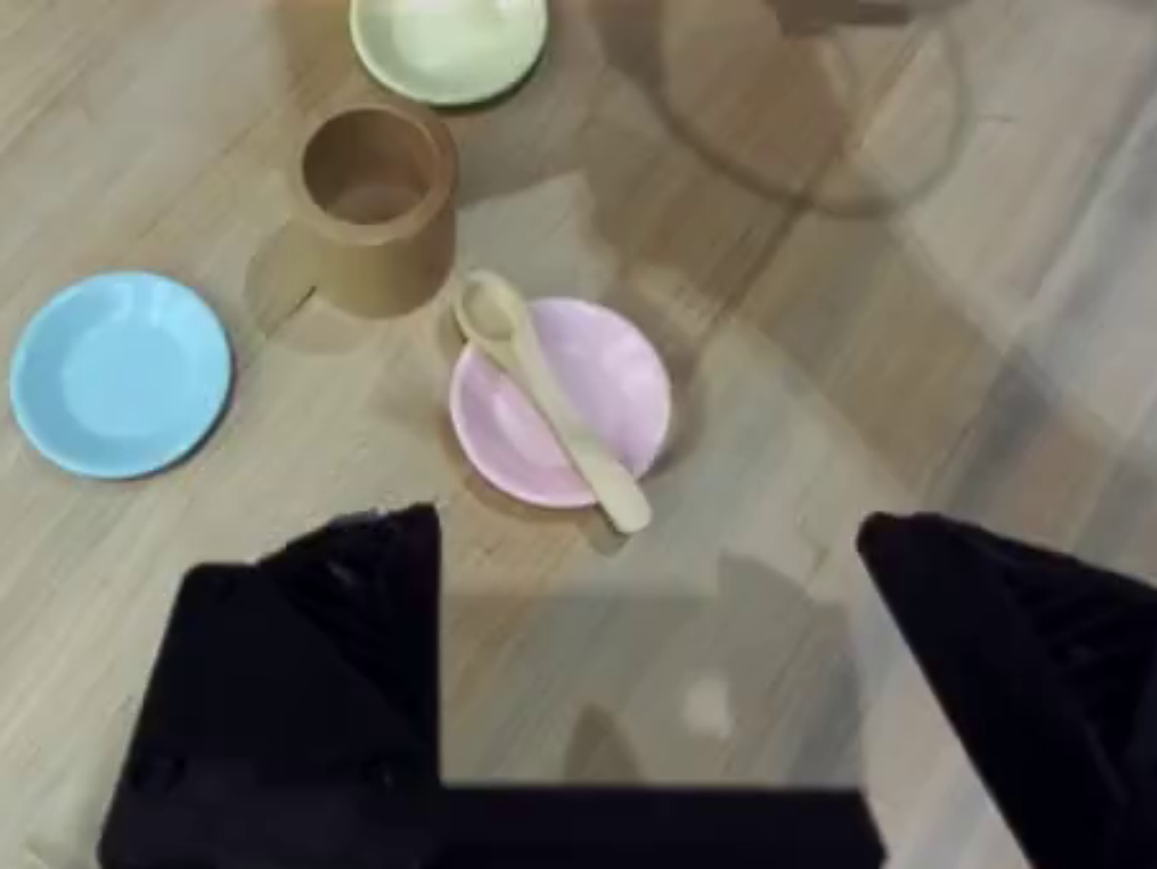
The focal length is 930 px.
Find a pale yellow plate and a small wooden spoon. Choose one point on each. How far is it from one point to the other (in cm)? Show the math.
Pale yellow plate: pixel (445, 49), depth ≈ 38.1 cm
Small wooden spoon: pixel (491, 307), depth ≈ 33.8 cm
Difference in the image plane ≈ 11.4 cm
Depth difference = 38.1 - 33.8 = 4.3 cm
Total distance = √(difference in the image plane² + depth difference²) = √(11.4² + 4.3²) = 12.2 cm
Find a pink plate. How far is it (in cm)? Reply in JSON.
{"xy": [598, 353], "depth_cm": 34.3}
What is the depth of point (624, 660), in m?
0.321
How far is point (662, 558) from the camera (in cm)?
33.0
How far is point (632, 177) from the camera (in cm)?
37.0
